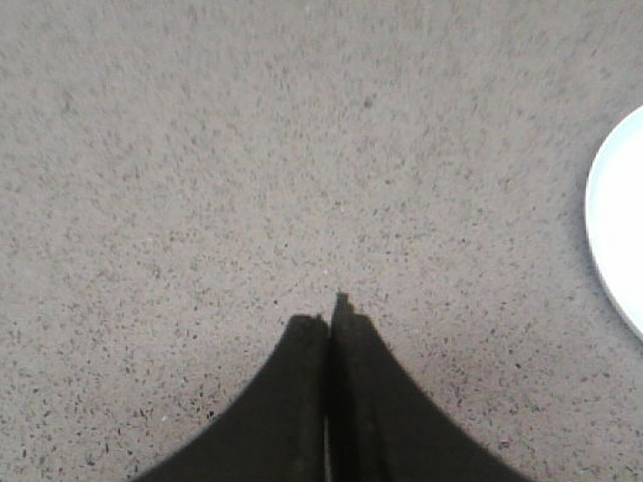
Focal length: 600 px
Estimate the distance from the camera to pixel column 74, row 242. I need it in mm. -> 332 mm from the camera.
Range to pixel column 166, row 278 in mm? -> It's about 321 mm away.
Could you estimate how far pixel column 569, row 186 is from the camera in mm? -> About 337 mm from the camera.
Pixel column 385, row 250 closer than pixel column 361, row 61? -> yes
